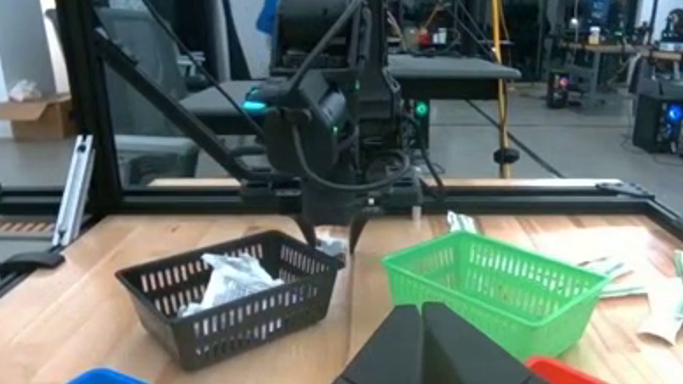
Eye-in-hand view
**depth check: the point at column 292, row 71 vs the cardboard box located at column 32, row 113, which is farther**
The cardboard box located at column 32, row 113.

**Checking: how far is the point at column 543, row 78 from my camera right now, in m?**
4.232 metres.

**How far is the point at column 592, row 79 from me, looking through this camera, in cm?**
417.0 centimetres.

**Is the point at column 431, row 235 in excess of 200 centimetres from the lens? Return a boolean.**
False

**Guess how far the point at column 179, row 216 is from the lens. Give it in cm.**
77.8 centimetres.

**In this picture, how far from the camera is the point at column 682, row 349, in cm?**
43.9 centimetres.

